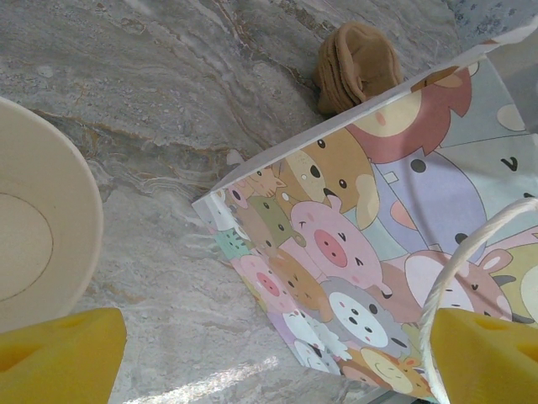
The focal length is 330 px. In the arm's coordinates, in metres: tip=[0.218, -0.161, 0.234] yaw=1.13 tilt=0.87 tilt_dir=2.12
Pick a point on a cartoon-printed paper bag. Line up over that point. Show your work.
Cartoon-printed paper bag: at (340, 223)
Going straight down, the gripper lands at: (132, 299)
Gap right in the picture ≈ 0.073 m
Gap up in the picture ≈ 0.044 m
Picture right, in the arm's axes = (cos(yaw), sin(yaw)) = (cos(1.13), sin(1.13)) = (0.427, 0.904)
Picture up, in the arm's axes = (-sin(yaw), cos(yaw)) = (-0.904, 0.427)
Move = gap right * picture right + gap up * picture up = 0.073 * (0.427, 0.904) + 0.044 * (-0.904, 0.427) = (-0.009, 0.085) m
Target = tip + move = (0.218, -0.161) + (-0.009, 0.085) = (0.209, -0.076) m
Distance to move = sqrt((-0.009)^2 + 0.085^2) = 0.085 m
Lined up already (within 0.02 m)? 0.085 >= 0.02, so no
